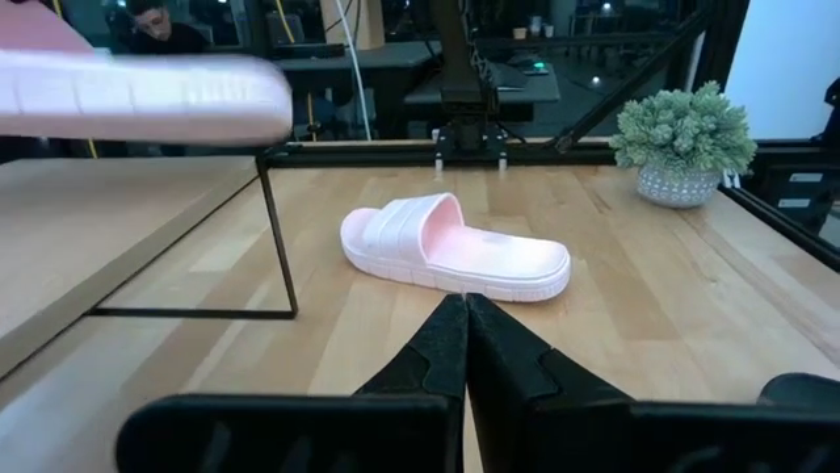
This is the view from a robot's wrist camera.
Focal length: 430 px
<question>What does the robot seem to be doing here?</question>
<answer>It seems to be handling a pair of pink slide sandals, perhaps moving them to or from a small raised shelf.</answer>
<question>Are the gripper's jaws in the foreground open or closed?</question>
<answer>The black jaws look closed, with their tips together.</answer>
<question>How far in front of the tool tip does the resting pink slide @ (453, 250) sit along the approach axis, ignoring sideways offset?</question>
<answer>29.3cm</answer>
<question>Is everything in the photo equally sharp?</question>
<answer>No, the object at the upper left is blurred while the middle of the table is fairly clear.</answer>
